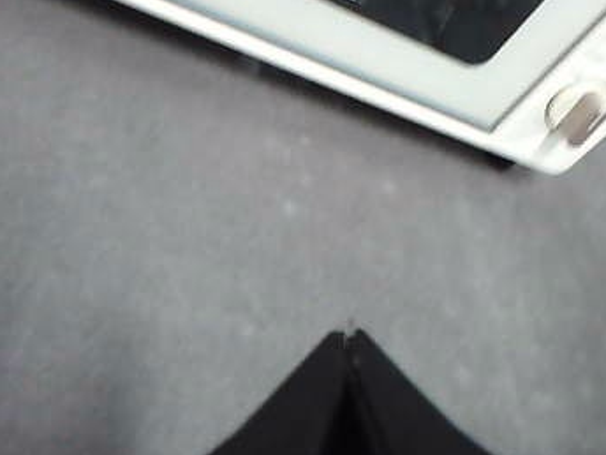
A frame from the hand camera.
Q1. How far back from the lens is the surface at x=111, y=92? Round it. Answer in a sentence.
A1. The camera depth at the surface at x=111, y=92 is 37 centimetres.

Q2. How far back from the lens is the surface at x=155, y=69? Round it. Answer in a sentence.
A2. The camera depth at the surface at x=155, y=69 is 40 centimetres.

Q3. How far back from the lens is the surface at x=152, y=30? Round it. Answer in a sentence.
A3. The camera depth at the surface at x=152, y=30 is 42 centimetres.

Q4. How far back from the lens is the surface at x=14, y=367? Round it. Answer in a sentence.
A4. The camera depth at the surface at x=14, y=367 is 27 centimetres.

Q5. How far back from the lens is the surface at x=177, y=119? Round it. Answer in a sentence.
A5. The camera depth at the surface at x=177, y=119 is 39 centimetres.

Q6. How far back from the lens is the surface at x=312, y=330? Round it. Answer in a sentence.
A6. The camera depth at the surface at x=312, y=330 is 35 centimetres.

